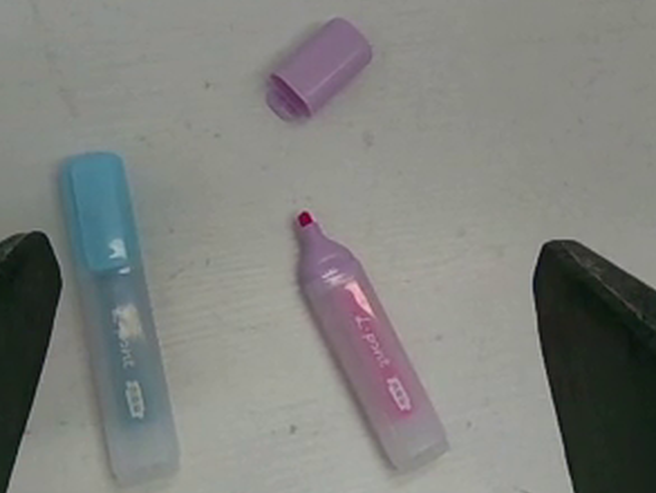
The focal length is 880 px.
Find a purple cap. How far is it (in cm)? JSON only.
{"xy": [321, 68], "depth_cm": 34.9}
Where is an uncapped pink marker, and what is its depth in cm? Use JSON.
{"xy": [368, 341], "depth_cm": 32.7}
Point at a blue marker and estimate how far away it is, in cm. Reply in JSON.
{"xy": [117, 319], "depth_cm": 31.2}
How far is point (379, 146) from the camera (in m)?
0.363
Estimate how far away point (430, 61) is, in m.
0.380
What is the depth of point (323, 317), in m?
0.332
